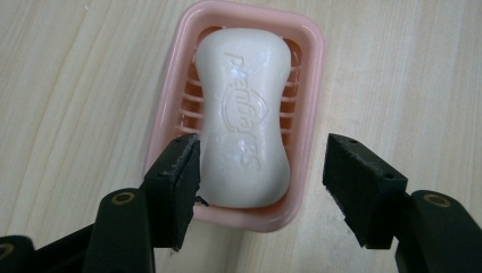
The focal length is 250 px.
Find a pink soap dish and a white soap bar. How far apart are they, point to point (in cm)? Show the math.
Pink soap dish: at (209, 16), depth ~ 14.6 cm
White soap bar: at (243, 56), depth ~ 11.9 cm
Gap in the image plane ~ 3.8 cm
Depth gap = 14.6 - 11.9 = 2.7 cm
Straight-line distance = sqrt(gap in the image plane**2 + depth gap**2) = sqrt(3.8**2 + 2.7**2) = 4.7 cm
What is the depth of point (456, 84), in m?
0.168
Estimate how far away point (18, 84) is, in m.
0.168
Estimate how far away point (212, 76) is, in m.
0.120
